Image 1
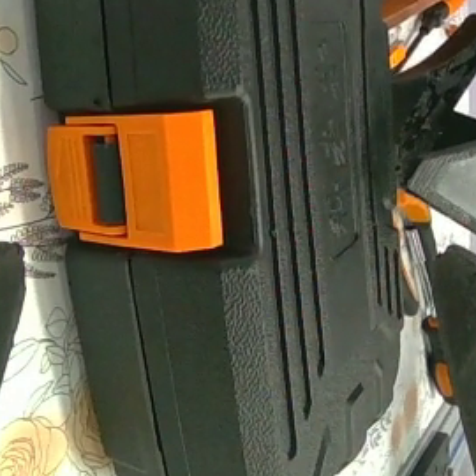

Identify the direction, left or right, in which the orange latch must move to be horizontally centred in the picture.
Right.
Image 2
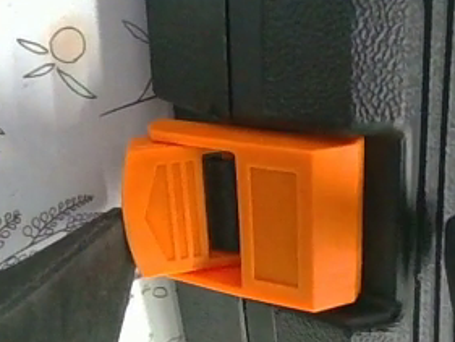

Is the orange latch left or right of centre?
Right.
